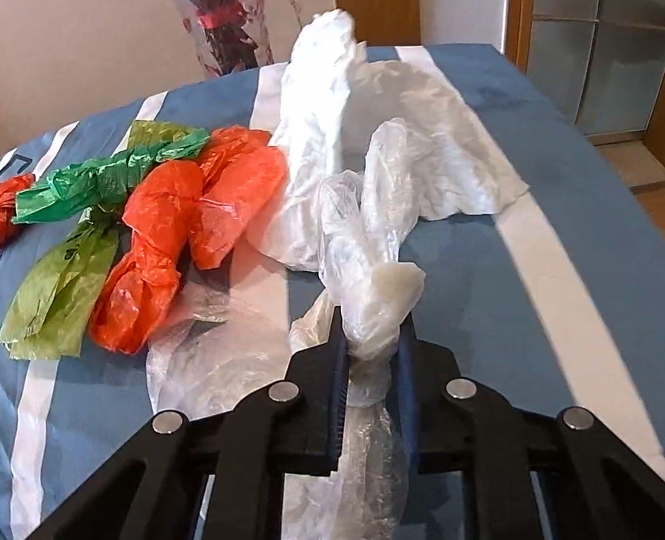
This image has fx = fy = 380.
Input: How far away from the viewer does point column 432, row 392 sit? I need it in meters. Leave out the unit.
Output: 0.081
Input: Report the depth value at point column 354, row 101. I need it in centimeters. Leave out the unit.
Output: 14.6
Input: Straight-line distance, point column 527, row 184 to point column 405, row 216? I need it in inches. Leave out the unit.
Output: 4.2
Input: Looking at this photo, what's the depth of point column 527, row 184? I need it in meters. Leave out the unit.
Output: 0.188
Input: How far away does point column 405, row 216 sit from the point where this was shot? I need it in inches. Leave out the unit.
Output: 4.9
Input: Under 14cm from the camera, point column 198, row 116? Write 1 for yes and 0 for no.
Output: 0
